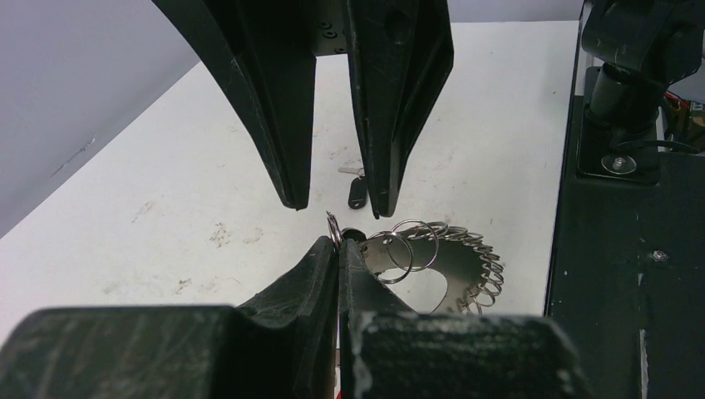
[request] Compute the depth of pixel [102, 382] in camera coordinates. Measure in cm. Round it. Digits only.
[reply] 3
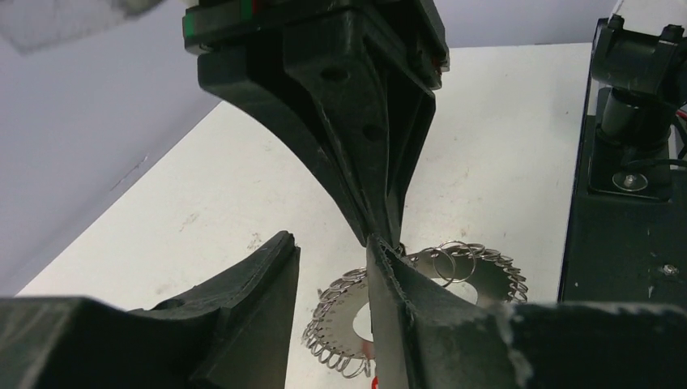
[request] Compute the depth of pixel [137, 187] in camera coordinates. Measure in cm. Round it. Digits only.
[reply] 66
